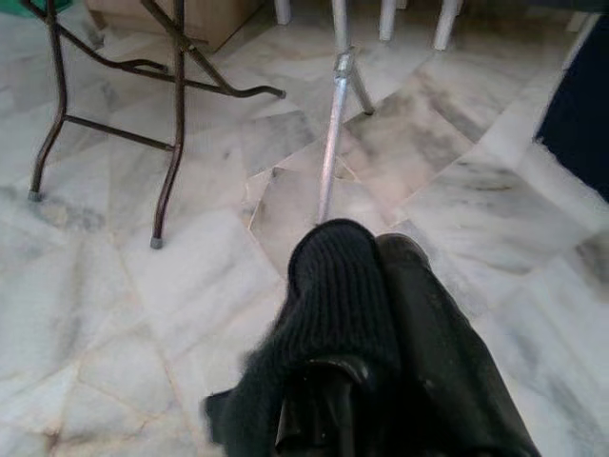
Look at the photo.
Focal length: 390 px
From where this photo was taken, how far away is the spot at pixel <475, 109> in cm? Tell me briefly.
Approximately 109.6 cm.
Which sits further from the lens, the spot at pixel <577, 267> or the spot at pixel <129, 417>? Answer in a sentence.
The spot at pixel <577, 267> sits farther back.
Camera-to-spot at pixel <189, 258> range in cm? Answer in a sentence.
I'd estimate 86.8 cm.
Does the spot at pixel <406, 86> or the spot at pixel <539, 235> sit farther from the camera? Answer in a sentence.
The spot at pixel <406, 86> lies farther out.
distance camera the spot at pixel <169, 227>
(Unit: cm) Answer in a sentence.
The spot at pixel <169, 227> sits about 92.0 cm away.
